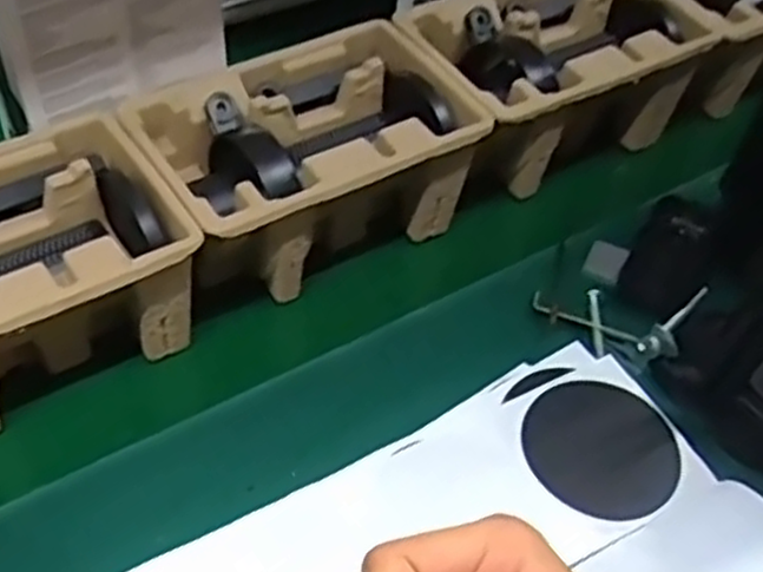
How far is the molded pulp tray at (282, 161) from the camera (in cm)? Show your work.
Opposite edges: (195, 260), (494, 127)
Physical size ≈ 23.9 cm
Apparent size = sqrt((494 - 195)^2 + (260 - 127)^2) = 327 px
Focal length ≈ 880 px
Depth = focal length * physical size / apparent size = 880 * 23.9 / 327 = 64.3 cm
